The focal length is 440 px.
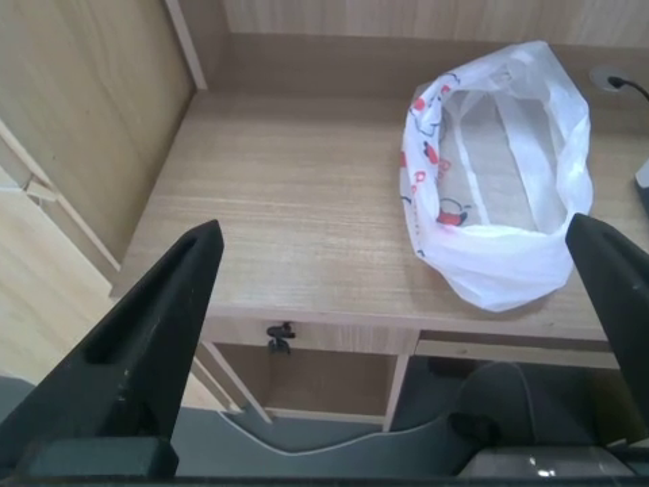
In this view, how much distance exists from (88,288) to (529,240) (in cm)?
48.8

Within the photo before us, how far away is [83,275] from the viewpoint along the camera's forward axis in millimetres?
511

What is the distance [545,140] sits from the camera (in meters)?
0.536

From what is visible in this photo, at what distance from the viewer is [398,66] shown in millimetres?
657

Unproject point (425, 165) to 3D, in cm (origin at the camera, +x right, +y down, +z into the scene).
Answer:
(10.0, -7.7, 43.7)

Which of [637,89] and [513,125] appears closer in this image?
[513,125]

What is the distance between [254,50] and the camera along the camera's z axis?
2.252 ft

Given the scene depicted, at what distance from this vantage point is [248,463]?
1.020m

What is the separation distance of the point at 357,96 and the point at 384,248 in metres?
0.254

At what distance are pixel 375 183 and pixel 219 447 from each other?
814 millimetres

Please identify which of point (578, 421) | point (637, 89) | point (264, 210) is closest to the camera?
point (264, 210)

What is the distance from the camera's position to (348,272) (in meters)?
0.457

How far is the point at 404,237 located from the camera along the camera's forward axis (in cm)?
47.9

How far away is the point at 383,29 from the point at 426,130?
26.0cm

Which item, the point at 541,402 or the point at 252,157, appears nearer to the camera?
the point at 252,157

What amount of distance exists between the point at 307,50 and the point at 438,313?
1.525 ft

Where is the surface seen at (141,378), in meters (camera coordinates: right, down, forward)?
(-0.033, 0.025, 0.082)

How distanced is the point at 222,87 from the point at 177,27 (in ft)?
0.321

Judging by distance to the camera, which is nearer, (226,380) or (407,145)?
(407,145)

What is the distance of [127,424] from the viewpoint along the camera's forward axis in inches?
3.04

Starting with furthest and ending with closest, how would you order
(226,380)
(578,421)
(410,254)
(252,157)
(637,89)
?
(578,421), (226,380), (637,89), (252,157), (410,254)

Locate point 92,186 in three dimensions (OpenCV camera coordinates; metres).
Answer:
(-0.235, -0.058, 0.464)

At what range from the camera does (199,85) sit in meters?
0.629
